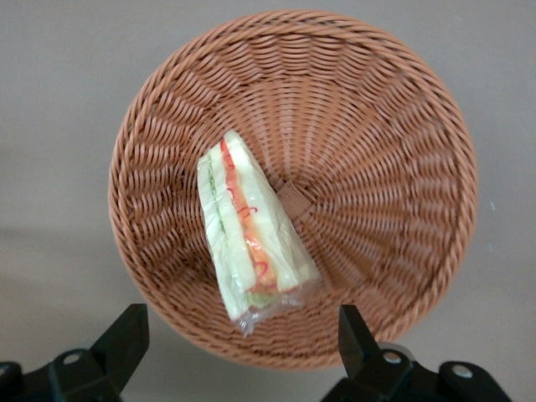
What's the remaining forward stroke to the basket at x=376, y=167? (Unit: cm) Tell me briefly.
About 13.7 cm.
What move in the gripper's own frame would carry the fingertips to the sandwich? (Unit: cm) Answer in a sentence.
That's 0.0 cm right, 2.8 cm up and 5.2 cm forward.
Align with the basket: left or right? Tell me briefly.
My answer: right.
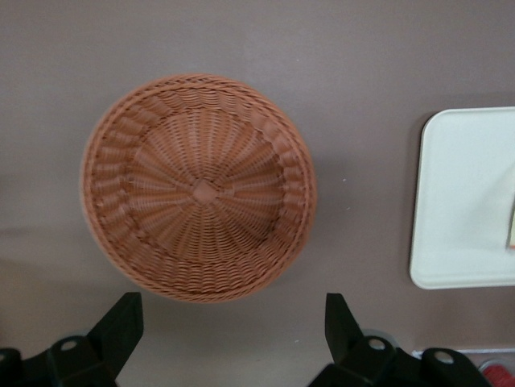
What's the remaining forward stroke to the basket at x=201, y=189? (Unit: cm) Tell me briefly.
About 27.1 cm.
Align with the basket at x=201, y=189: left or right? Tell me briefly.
My answer: left.
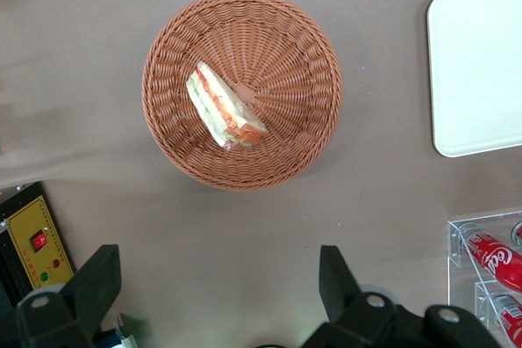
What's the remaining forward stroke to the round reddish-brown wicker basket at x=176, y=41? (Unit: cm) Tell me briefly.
About 36.1 cm.
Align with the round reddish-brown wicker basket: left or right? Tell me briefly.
My answer: left.
